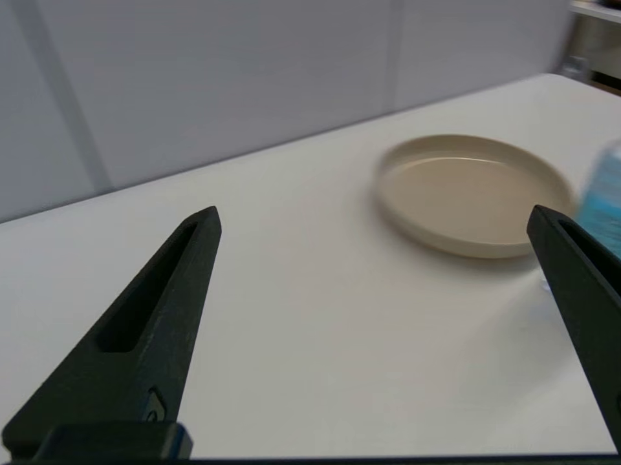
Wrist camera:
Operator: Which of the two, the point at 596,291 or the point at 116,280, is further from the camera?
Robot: The point at 116,280.
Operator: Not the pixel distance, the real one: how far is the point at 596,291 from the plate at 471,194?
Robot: 0.405m.
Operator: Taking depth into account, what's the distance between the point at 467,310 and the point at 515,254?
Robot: 0.074m.
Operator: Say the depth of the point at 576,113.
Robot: 0.643m.
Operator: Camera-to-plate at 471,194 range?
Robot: 0.466m.
